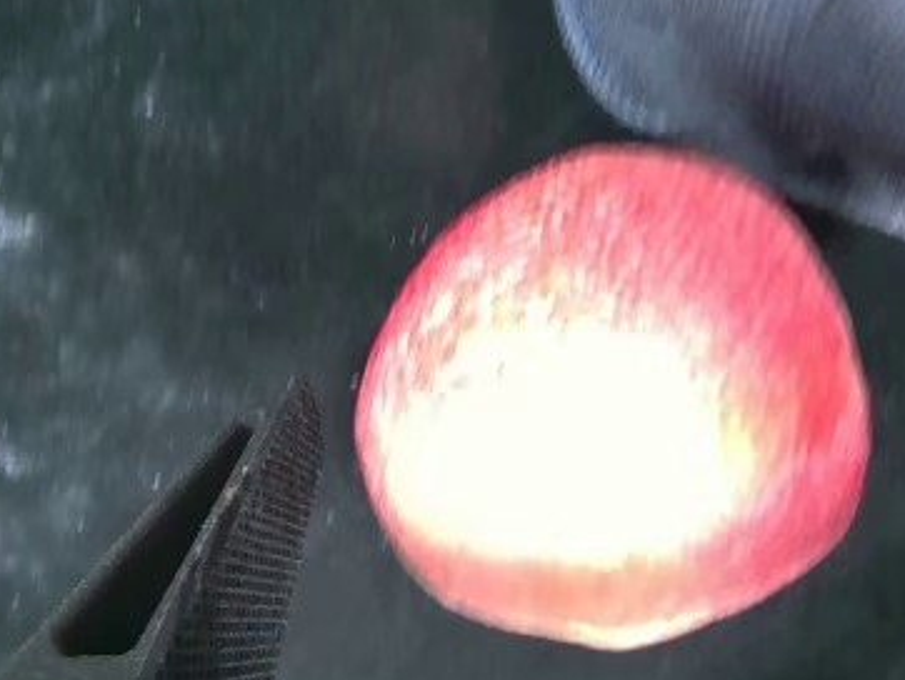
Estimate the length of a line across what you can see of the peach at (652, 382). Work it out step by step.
Physical size: about 5.8 cm
Endpoints: (378, 520), (836, 291)
Size in the image = sqrt((836 - 378)^2 + (520 - 291)^2) = 512 px
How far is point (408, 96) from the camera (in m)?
0.122
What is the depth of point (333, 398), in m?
0.136
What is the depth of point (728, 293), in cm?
8.5
